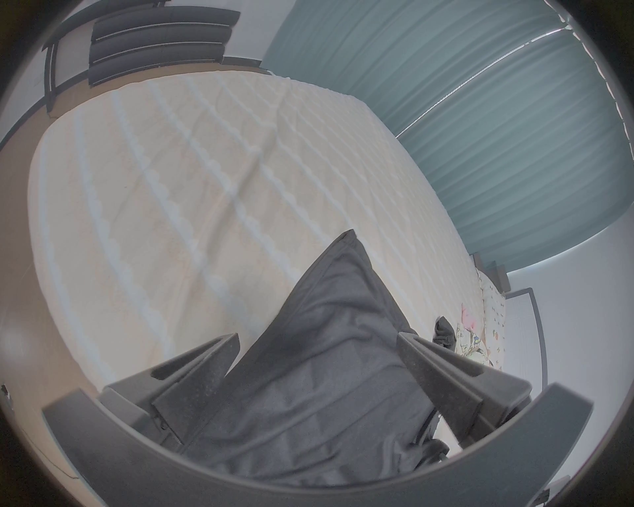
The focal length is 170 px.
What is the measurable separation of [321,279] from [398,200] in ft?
1.345

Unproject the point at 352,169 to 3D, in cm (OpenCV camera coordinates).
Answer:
(8.8, -20.4, 38.8)

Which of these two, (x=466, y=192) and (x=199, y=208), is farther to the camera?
(x=466, y=192)

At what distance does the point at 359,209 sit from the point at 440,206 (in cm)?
91.9

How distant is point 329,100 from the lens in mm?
543

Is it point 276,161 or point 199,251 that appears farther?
point 276,161

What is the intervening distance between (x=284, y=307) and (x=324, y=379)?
3.93 inches

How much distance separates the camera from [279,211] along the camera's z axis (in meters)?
0.232

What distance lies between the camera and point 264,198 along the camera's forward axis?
0.735 feet

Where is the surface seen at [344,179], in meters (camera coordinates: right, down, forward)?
(0.062, -0.161, 0.351)

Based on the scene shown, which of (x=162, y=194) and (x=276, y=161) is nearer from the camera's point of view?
(x=162, y=194)

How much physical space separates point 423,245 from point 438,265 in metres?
0.123

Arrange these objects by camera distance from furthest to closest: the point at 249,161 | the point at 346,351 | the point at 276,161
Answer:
the point at 276,161 → the point at 249,161 → the point at 346,351

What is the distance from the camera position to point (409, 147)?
1156 mm

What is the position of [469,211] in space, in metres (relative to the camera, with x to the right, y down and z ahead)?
(1.329, -0.361, 1.150)

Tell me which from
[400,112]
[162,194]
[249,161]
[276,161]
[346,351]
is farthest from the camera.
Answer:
[400,112]

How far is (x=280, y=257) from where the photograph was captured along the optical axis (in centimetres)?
21.0

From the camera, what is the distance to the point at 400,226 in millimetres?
427

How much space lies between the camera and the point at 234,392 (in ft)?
0.407

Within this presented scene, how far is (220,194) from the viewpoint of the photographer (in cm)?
18.9

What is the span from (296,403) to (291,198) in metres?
0.266

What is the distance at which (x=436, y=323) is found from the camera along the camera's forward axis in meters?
0.387

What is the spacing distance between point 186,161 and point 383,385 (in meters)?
0.436
